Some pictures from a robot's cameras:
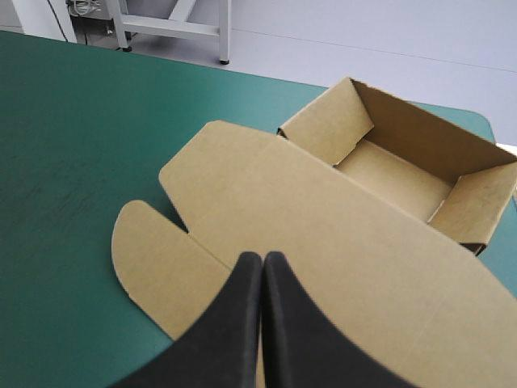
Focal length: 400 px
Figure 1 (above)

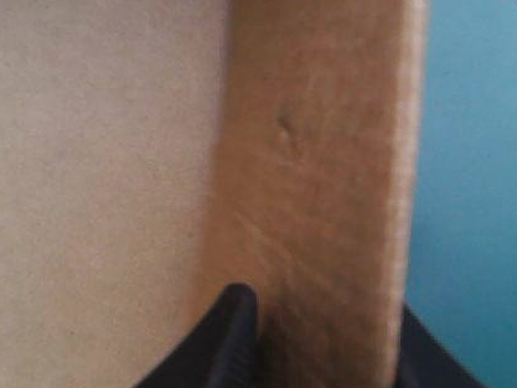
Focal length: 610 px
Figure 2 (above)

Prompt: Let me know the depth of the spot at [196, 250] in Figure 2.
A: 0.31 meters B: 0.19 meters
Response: B

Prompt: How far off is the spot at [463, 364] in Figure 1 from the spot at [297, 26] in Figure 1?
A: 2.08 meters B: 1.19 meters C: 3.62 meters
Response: A

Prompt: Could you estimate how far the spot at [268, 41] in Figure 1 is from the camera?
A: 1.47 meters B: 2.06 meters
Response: B

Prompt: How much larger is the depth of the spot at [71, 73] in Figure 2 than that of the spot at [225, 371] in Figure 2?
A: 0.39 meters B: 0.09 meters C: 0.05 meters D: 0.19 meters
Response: B

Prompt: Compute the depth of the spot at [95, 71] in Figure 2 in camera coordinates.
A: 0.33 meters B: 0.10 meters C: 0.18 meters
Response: C

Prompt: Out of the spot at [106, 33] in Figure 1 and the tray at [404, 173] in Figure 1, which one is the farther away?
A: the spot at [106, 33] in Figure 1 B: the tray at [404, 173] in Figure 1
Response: A

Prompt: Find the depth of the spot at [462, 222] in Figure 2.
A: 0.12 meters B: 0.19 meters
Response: B

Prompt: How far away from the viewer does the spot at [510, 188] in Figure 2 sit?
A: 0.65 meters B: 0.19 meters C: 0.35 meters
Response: B

